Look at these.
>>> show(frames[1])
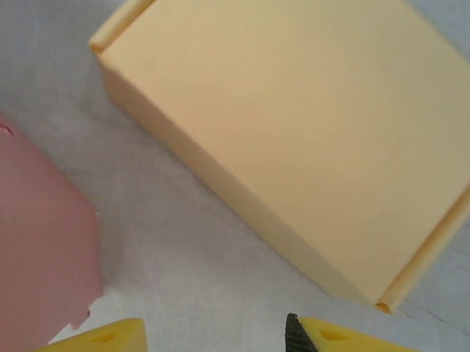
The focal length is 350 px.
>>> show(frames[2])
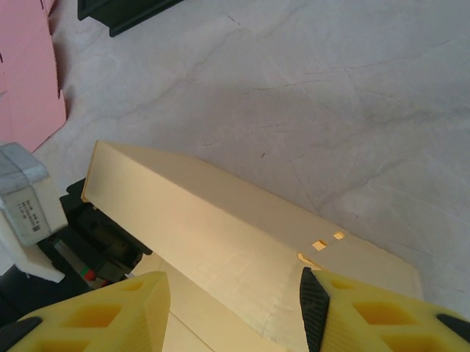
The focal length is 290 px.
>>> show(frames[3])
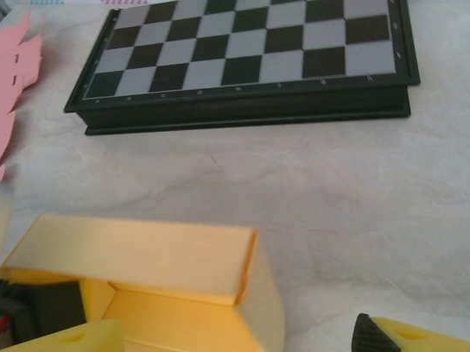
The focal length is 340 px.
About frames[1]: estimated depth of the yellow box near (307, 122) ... 13 centimeters
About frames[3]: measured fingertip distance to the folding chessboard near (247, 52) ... 32 centimeters
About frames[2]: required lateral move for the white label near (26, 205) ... left
